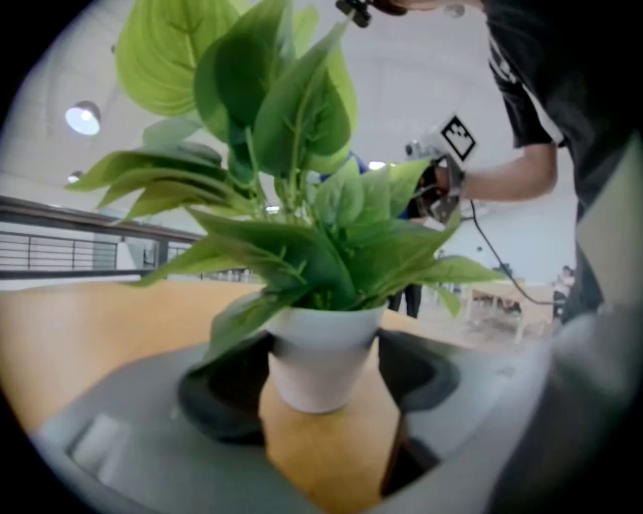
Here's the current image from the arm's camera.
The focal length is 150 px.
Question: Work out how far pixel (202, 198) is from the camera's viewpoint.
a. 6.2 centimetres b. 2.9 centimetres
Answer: a.

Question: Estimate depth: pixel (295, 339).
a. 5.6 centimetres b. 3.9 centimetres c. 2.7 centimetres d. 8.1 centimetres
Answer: d.

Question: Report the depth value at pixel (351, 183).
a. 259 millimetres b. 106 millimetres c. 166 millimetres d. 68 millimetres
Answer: b.

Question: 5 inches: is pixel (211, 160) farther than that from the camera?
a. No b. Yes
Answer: a.

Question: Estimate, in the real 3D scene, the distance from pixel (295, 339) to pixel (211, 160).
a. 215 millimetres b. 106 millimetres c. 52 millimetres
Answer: b.

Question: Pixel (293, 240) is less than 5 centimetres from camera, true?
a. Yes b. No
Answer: b.

